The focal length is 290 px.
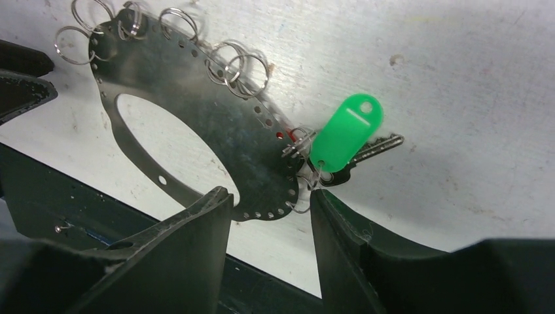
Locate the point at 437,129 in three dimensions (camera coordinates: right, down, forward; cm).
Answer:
(7.9, -1.3, 13.7)

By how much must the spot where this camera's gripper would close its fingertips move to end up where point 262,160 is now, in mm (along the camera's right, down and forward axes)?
(-5, -16, 26)

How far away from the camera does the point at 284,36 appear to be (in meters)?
0.14

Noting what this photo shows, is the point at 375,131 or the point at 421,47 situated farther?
the point at 375,131

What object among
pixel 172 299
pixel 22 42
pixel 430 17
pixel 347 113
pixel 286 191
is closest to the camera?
pixel 172 299

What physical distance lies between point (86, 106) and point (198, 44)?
0.12 m

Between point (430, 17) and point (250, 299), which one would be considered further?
point (250, 299)

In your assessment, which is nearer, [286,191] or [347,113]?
[347,113]

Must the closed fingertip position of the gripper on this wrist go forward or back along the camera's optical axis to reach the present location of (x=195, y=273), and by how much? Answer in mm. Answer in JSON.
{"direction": "back", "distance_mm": 66}

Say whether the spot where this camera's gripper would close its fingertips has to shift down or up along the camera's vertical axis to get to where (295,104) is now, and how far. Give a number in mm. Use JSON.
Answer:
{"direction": "up", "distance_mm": 47}

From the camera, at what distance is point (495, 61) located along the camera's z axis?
118 mm

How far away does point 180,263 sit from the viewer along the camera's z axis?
7.0 cm

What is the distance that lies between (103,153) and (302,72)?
0.18 metres

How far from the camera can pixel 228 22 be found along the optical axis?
0.15 m

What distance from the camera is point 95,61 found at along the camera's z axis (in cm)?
19.3

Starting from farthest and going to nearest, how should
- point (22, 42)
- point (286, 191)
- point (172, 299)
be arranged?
1. point (22, 42)
2. point (286, 191)
3. point (172, 299)

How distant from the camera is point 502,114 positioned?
0.12m

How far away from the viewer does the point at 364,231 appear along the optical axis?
0.09 m

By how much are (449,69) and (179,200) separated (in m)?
0.20

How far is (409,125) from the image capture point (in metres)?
0.14

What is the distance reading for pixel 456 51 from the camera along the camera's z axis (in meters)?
0.12

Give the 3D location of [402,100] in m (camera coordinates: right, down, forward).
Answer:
(0.061, -0.027, 0.137)

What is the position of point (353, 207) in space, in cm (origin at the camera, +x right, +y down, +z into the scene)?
(4.7, 3.1, 17.2)

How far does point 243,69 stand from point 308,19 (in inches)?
1.73

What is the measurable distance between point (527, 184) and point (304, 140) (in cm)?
10.9

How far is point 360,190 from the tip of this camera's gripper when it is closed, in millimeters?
55

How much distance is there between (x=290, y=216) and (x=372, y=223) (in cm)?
10.3
